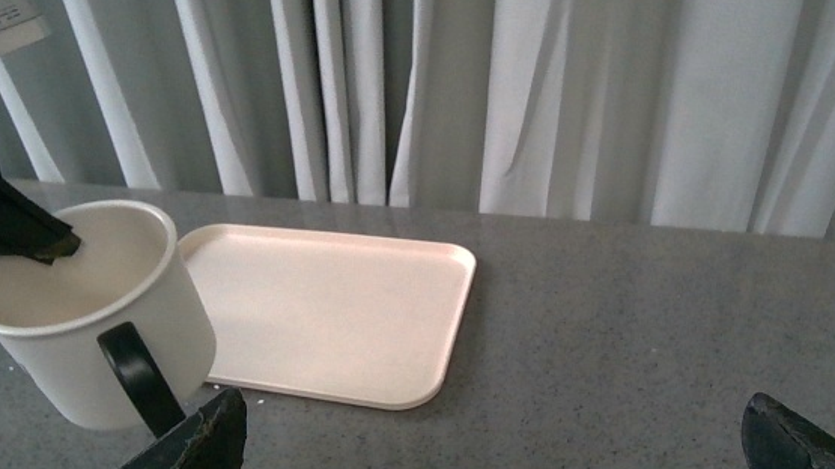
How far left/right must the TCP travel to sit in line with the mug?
left by 6.4in
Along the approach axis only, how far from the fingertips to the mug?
approx. 5.8in
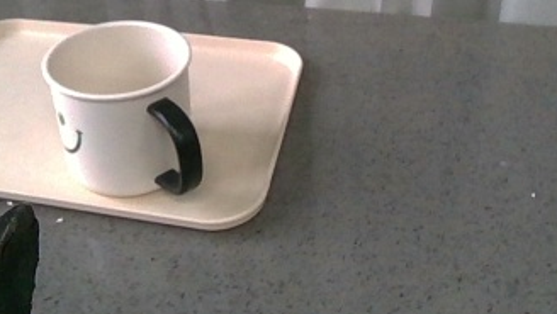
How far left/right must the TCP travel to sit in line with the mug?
left by 4.5in
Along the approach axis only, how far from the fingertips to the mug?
approx. 13.4in
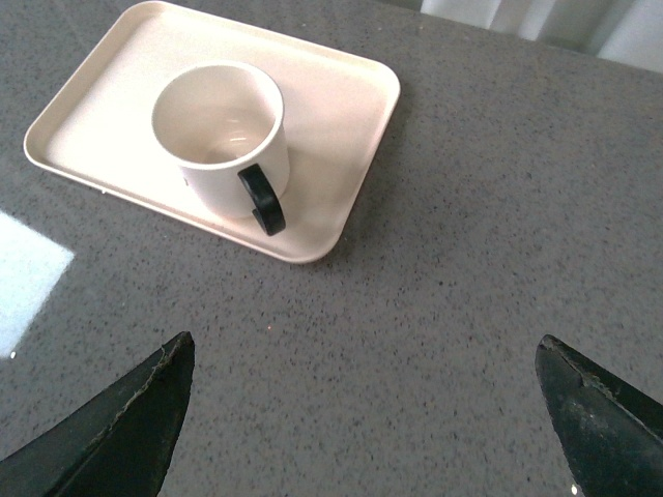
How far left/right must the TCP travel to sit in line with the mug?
left by 4.1in
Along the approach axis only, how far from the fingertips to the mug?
approx. 10.9in
